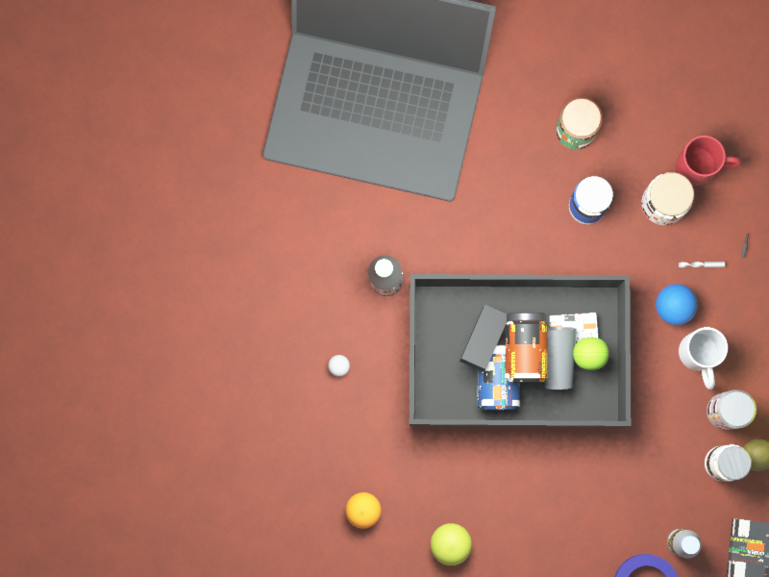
Need depth of the jar located at (497, 386) from the camera. No need to be exact.

2.9m

Need depth of the mug located at (704, 160) from the camera. No need to be exact.

3.0m

How far is the laptop located at (382, 90) from where the picture was taken? No need to be exact.

3.0m

Please report the distance between the lens and point (192, 328). No need to be exact.

3.0m

What's the depth to point (336, 338)? No need to be exact.

3.0m

